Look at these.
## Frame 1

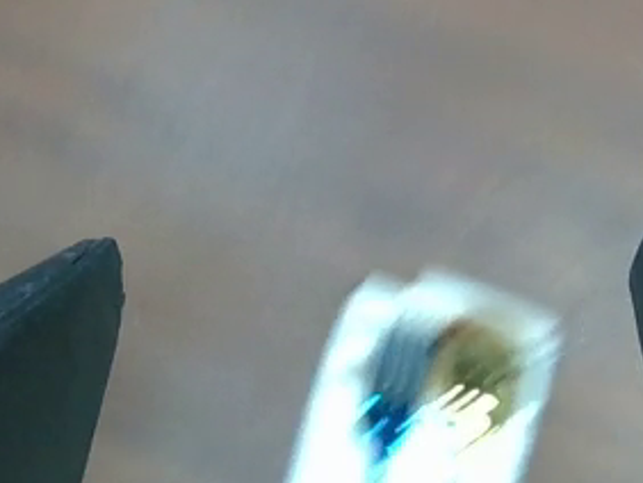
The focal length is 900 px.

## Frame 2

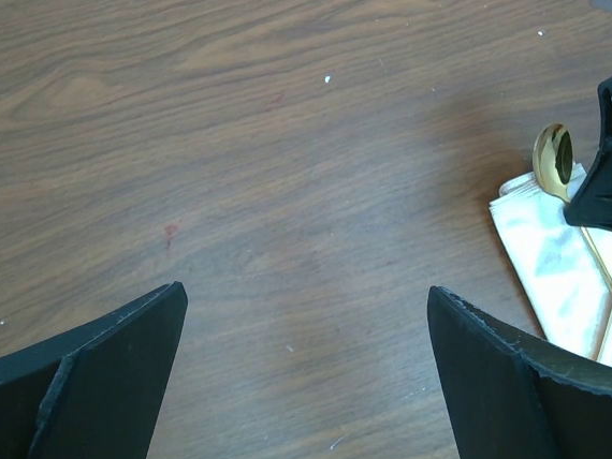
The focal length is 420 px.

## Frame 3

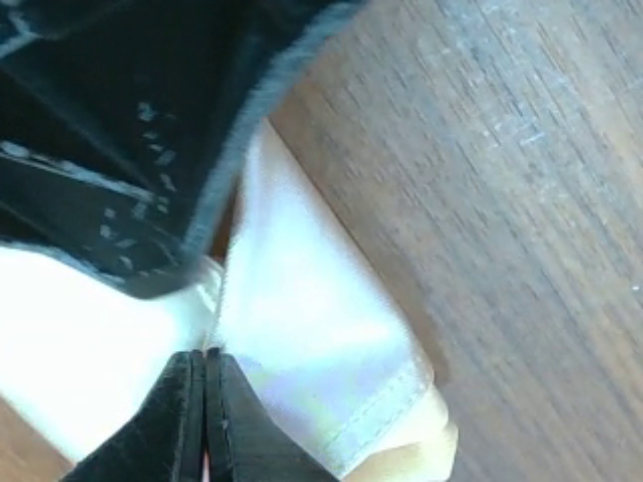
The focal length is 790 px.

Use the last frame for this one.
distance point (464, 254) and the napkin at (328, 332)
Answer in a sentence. Between point (464, 254) and the napkin at (328, 332), the distance is 0.036 meters.
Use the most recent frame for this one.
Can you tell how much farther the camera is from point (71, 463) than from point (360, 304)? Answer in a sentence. The range offset of point (71, 463) beyond point (360, 304) is 0.031 meters.
